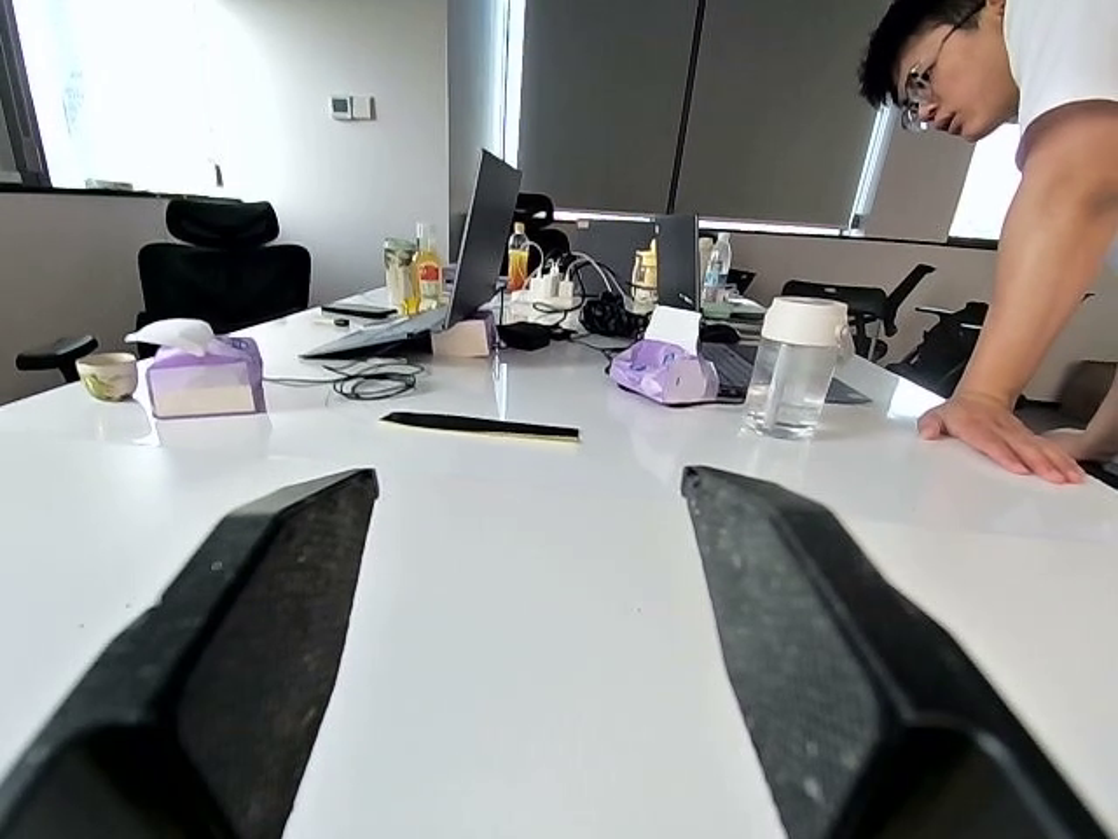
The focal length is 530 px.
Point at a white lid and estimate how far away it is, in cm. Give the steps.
Position in the image: (806, 322)
Opposite edges: (803, 345), (805, 298)
Span in the image = sqrt((805 - 803)^2 + (345 - 298)^2) = 47 px
Real span: about 4.9 cm
Distance from the camera = focal length * real span / span in the image = 530 * 4.9 / 47 = 55.3 cm
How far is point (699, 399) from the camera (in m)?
0.69
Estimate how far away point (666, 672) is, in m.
0.28
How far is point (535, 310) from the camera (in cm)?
119.7
